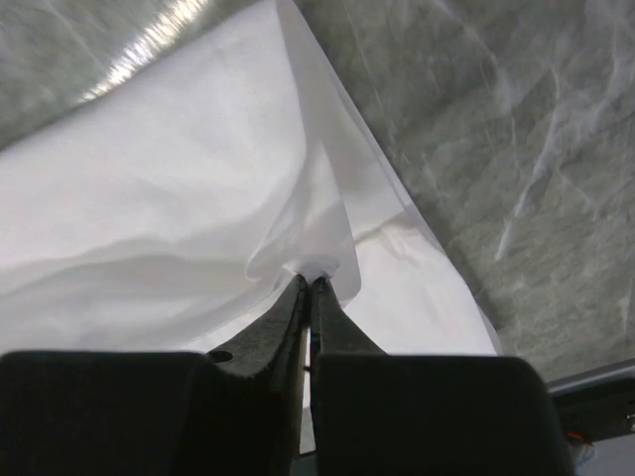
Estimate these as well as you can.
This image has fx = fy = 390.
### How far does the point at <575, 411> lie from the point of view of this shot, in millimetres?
That's 292 millimetres.

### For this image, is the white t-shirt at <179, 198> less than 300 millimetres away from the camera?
Yep.

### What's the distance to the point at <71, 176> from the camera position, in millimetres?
178 millimetres or so.

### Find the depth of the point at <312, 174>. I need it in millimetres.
The camera is 174 millimetres from the point at <312, 174>.

